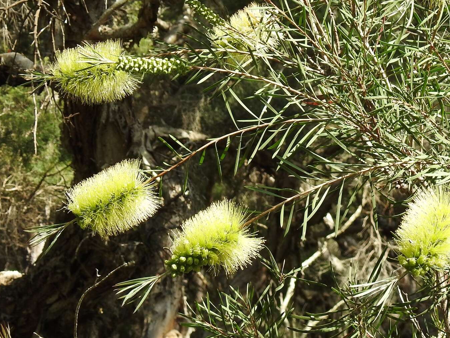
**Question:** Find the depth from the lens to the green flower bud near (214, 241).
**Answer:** 755 mm

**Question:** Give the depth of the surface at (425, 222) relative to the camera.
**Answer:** 682 mm

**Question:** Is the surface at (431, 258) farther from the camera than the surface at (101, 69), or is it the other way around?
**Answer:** The surface at (101, 69)

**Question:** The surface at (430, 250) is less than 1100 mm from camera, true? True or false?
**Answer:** True

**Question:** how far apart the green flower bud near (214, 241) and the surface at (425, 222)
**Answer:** 172 mm

